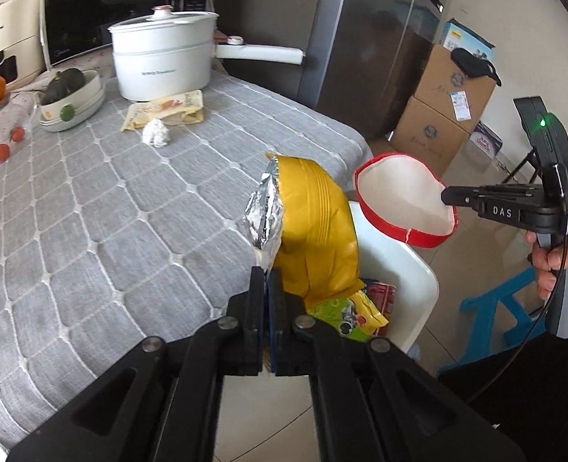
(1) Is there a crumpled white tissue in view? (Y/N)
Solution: Y
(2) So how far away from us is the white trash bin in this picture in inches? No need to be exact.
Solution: 14 inches
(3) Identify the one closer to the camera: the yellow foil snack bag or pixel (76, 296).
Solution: the yellow foil snack bag
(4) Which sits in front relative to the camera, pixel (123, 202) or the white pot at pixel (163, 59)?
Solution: pixel (123, 202)
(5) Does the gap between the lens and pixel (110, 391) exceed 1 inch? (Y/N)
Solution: Y
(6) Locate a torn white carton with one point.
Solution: There isn't a torn white carton in this view.
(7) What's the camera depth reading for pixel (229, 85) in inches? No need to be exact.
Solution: 19 inches
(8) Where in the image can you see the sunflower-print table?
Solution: I can't tell, because I don't see any sunflower-print table.
